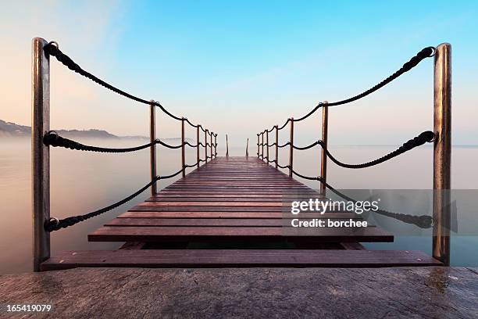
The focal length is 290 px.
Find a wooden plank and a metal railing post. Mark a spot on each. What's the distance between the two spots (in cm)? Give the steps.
Wooden plank: pixel (238, 259), depth ≈ 131.3 cm
Metal railing post: pixel (41, 153), depth ≈ 128.6 cm
Offset in the image plane ≈ 99.5 cm
Depth offset = 131.3 - 128.6 = 2.7 cm
Distance = sqrt(offset in the image plane^2 + depth offset^2) = sqrt(99.5^2 + 2.7^2) = 99.5 cm
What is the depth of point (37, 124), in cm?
127.2
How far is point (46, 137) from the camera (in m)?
1.294
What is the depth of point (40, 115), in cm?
128.2
